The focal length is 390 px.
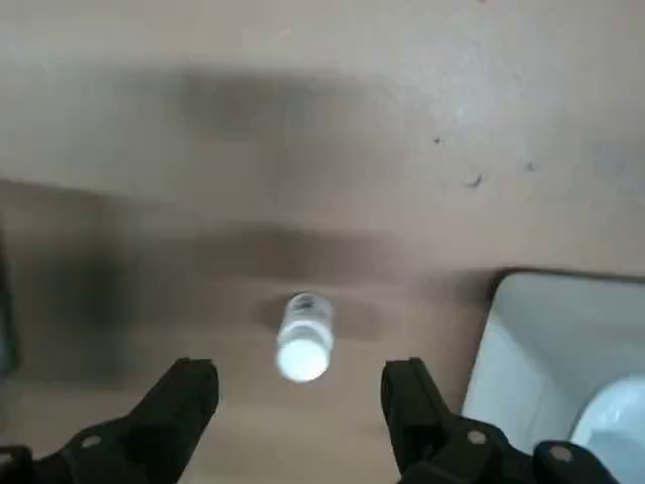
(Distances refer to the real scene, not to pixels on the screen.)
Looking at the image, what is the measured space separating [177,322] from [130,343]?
0.150 feet

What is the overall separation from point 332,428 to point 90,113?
303 millimetres

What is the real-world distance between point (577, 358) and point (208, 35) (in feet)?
0.868

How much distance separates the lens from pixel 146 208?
0.269m

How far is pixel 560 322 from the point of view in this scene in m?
0.210

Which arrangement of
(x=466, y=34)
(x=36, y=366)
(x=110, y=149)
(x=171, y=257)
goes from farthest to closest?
(x=36, y=366)
(x=171, y=257)
(x=110, y=149)
(x=466, y=34)

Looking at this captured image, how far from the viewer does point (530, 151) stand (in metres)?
0.251

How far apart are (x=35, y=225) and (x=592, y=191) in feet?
1.267

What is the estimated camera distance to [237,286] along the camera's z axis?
0.290 metres

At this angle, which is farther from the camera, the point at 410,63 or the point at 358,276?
the point at 358,276

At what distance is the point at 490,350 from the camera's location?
0.259 m

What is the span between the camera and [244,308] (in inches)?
11.68

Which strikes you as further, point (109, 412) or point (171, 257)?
point (109, 412)

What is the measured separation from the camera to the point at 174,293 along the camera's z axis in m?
0.293

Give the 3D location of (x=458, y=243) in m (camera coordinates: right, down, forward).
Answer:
(0.094, -0.002, 0.275)

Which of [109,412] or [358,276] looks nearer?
[358,276]

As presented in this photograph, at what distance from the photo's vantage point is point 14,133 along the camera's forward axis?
0.825 ft

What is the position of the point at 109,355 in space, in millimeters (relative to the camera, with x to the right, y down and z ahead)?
(-176, 89, 314)

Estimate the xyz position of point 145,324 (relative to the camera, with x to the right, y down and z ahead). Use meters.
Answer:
(-0.141, 0.061, 0.303)

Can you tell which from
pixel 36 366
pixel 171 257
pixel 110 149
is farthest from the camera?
pixel 36 366

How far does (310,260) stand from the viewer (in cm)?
28.2

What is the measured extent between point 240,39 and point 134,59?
66 mm
